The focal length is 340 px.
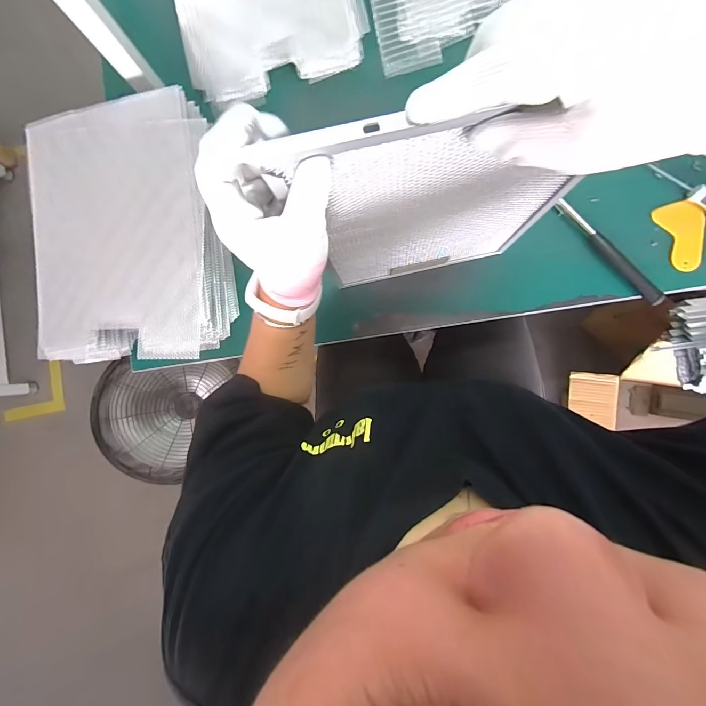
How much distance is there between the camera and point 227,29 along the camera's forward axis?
0.520 m

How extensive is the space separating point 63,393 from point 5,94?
4.924 ft

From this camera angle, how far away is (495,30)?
16.5cm

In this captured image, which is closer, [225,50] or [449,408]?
[449,408]

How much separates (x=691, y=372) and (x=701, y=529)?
0.641m

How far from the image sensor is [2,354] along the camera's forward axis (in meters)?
1.279

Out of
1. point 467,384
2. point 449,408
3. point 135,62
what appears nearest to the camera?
point 449,408

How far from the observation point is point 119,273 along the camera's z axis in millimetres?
467

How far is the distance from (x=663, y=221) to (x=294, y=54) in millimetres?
614

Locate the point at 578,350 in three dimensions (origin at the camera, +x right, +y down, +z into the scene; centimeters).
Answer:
(79.5, -0.8, 118.5)

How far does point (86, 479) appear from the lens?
174.4 centimetres

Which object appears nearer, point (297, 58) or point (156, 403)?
point (297, 58)

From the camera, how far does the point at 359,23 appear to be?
0.513m

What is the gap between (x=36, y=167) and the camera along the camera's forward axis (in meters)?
0.485

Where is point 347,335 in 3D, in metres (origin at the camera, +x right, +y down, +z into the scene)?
(-0.009, -0.028, 0.519)

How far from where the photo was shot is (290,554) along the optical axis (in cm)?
22.1

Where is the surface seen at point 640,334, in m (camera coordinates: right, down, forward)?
(0.843, -0.054, 0.987)

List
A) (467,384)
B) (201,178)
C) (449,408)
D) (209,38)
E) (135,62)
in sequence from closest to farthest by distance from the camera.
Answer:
(201,178) < (449,408) < (467,384) < (135,62) < (209,38)

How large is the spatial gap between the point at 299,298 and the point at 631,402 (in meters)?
1.128

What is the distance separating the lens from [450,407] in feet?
1.046

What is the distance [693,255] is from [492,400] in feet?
1.476

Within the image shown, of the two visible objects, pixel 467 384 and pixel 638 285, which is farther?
pixel 638 285

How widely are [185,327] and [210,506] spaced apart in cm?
26.4
